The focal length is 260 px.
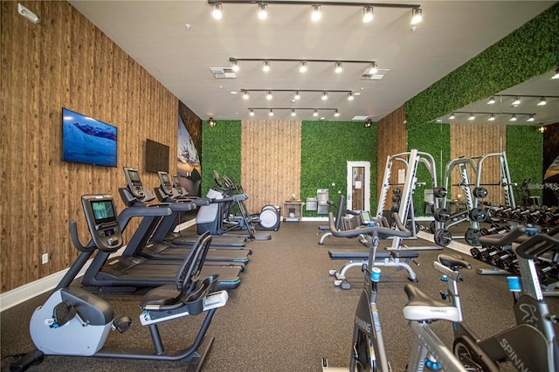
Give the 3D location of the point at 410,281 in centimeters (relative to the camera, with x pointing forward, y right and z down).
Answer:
(360, 179, 131)

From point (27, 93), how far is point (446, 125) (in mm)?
7385

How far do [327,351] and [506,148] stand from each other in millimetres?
4698

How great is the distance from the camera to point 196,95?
707 centimetres

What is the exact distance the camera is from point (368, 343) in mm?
1421

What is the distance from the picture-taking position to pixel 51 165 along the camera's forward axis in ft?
10.9

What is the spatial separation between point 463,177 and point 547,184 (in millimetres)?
1452

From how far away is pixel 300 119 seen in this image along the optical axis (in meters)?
9.60

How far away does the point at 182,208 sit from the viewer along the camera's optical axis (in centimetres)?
355

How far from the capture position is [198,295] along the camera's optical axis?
69.7 inches

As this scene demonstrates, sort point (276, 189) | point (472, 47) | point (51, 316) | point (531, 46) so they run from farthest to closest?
point (276, 189) → point (472, 47) → point (531, 46) → point (51, 316)

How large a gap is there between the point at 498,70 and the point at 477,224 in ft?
8.69

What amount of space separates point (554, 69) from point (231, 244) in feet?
18.5

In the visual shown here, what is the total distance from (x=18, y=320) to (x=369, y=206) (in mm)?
9408

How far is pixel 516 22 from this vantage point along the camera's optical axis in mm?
3838

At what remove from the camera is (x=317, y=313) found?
271cm

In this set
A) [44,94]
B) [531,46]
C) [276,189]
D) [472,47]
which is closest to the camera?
[44,94]

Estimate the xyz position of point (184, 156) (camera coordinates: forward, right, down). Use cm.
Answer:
(803, -290, -89)

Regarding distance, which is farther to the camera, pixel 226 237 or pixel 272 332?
pixel 226 237

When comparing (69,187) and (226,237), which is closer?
(69,187)

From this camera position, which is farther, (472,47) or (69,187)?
(472,47)

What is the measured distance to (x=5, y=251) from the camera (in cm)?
274

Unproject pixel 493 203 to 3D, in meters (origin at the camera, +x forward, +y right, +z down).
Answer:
(4.75, 3.86, 0.31)
